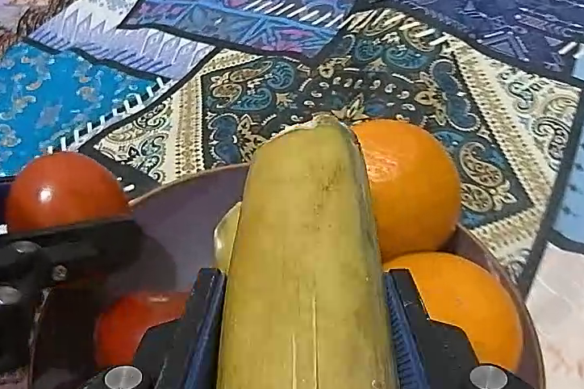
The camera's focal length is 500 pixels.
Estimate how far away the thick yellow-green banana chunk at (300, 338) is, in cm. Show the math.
Physical size ≈ 3.4 cm
Opposite edges: (219, 348), (391, 328)
Size in the image = √((391 - 219)² + (348 - 328)²) = 173 px
Distance = focal length × physical size / size in the image = 500 × 3.4 / 173 = 9.8 cm
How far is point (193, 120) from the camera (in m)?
0.279
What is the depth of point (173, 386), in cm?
7.7
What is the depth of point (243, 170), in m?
0.235
